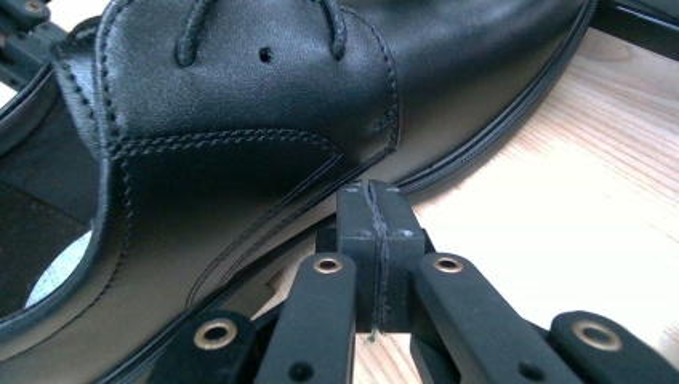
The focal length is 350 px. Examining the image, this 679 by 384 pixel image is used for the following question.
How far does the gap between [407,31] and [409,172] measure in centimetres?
4.8

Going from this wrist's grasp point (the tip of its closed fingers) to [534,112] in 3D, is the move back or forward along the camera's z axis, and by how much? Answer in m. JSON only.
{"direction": "forward", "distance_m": 0.033}

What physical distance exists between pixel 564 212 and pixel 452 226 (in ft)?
0.138

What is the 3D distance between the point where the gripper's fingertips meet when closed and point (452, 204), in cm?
5.2

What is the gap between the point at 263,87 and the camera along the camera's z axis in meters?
0.079

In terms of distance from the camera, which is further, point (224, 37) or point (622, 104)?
point (622, 104)

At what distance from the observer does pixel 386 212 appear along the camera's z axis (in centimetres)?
8.6

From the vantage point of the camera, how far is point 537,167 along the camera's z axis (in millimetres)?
144

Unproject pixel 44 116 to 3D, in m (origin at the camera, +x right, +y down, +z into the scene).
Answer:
(-0.102, -0.026, 0.119)

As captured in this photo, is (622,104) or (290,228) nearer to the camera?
(290,228)

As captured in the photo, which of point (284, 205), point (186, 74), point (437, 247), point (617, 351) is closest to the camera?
point (617, 351)

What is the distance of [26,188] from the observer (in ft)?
0.409

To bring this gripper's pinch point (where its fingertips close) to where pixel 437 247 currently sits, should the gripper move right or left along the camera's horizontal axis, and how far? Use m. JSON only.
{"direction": "right", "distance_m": 0.031}

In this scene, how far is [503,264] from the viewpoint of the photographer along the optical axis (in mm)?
131

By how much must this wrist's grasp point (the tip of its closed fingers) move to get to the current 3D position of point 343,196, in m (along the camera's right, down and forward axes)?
(-0.008, -0.005, -0.018)

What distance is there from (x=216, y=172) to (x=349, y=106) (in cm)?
3.7

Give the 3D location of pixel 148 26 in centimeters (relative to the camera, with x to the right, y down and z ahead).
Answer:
(-3.8, -3.3, 6.9)

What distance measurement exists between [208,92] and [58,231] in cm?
11.1

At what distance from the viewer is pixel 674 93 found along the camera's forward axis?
14.2 cm

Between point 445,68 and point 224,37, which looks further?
point 445,68

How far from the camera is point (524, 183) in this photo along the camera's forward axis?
0.142 m

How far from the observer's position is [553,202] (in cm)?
13.6

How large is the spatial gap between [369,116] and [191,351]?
0.226 feet

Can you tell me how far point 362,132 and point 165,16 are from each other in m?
0.052

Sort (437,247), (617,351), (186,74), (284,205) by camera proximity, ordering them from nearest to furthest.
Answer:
(617,351) → (186,74) → (284,205) → (437,247)

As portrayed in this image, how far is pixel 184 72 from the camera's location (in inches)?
2.82

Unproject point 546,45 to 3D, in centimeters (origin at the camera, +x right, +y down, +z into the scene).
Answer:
(7.9, -5.5, 13.1)
